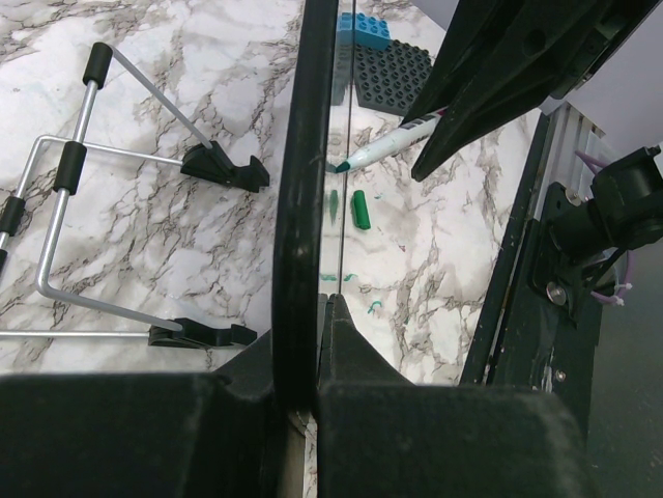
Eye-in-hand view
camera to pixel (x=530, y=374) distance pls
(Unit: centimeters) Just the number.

42.3

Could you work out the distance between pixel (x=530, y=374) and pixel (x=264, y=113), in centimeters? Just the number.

38.5

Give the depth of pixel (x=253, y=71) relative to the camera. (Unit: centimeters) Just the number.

42.4

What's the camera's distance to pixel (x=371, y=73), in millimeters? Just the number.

502

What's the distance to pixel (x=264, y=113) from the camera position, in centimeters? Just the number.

40.9

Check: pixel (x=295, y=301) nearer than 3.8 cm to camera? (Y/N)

N

